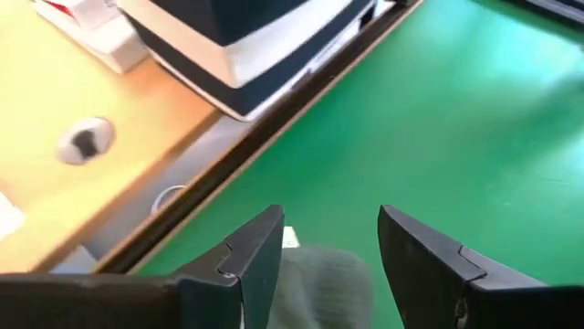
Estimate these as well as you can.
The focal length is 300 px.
estimated depth of point column 536, row 175 (m): 0.391
point column 327, row 100 z distance from camera (m): 0.459
sensor-to-point column 406, row 31 distance (m): 0.527
point column 313, row 155 vs point column 339, row 73 closest: point column 313, row 155
dist point column 406, row 31 to point column 339, row 73 (m): 0.161
camera-to-point column 309, row 119 distance (m): 0.445
